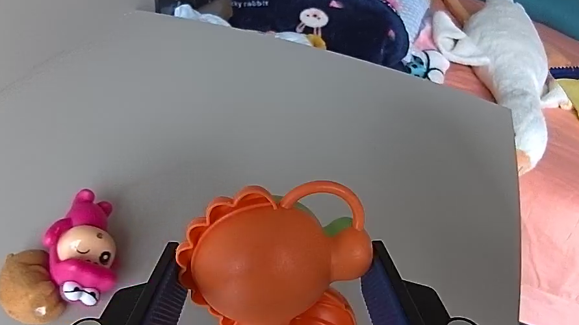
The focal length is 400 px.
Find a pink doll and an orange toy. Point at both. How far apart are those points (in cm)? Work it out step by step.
Pink doll: at (81, 248), depth: about 18.6 cm
Orange toy: at (258, 260), depth: about 9.5 cm
Difference across the image: about 9.9 cm
Depth difference = 18.6 - 9.5 = 9.1 cm
Distance = sqrt(difference across the image^2 + depth difference^2) = sqrt(9.9^2 + 9.1^2) = 13.4 cm
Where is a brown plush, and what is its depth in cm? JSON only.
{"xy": [27, 292], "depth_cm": 16.8}
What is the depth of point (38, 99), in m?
0.34
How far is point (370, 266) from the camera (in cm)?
10.4
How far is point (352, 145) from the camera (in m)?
0.32
